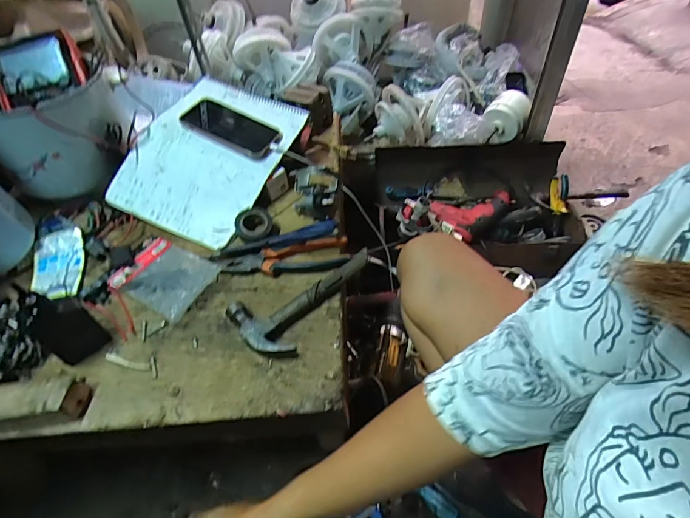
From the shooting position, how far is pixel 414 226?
0.855m

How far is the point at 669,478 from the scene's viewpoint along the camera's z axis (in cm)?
18.1

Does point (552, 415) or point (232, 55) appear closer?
point (552, 415)

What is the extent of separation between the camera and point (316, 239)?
0.615m

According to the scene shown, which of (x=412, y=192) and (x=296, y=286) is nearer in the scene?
(x=296, y=286)

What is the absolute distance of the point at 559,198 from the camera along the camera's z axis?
902mm

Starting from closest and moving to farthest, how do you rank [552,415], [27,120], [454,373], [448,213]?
[552,415] → [454,373] → [27,120] → [448,213]

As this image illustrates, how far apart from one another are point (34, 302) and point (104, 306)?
12.2 cm

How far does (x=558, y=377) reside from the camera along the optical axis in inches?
10.41

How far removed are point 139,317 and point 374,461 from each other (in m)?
0.377

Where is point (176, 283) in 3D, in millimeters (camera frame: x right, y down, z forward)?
(-239, 33, 594)

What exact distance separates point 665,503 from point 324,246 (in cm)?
49.5

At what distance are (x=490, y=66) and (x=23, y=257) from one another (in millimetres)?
1111

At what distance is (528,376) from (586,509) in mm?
89

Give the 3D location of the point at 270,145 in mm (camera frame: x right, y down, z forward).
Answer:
(-125, -195, 686)

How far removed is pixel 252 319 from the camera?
53.2 cm

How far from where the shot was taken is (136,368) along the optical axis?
1.711 feet

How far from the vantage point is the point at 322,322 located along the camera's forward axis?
1.789ft

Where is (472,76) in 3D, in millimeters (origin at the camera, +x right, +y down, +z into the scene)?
(344, -492, 1035)

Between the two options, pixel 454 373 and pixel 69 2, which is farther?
pixel 69 2

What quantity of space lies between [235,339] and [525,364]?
0.372 meters

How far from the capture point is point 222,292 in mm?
585

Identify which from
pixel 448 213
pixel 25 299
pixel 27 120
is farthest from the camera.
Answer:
pixel 448 213
